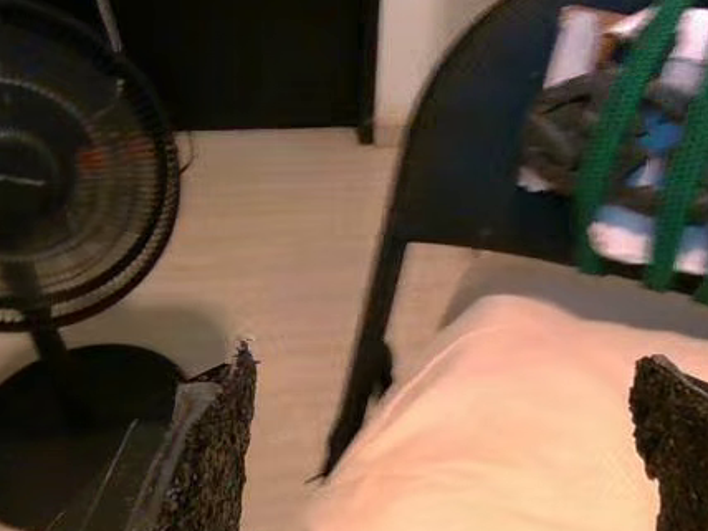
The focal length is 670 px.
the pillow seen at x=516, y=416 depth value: 0.337 m
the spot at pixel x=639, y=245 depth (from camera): 0.348 m
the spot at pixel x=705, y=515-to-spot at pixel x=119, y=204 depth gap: 0.659 m
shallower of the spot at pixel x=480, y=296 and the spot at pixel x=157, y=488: the spot at pixel x=157, y=488
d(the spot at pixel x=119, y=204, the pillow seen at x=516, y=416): 0.545 m
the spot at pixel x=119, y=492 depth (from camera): 0.074 m
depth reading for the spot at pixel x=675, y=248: 0.338 m
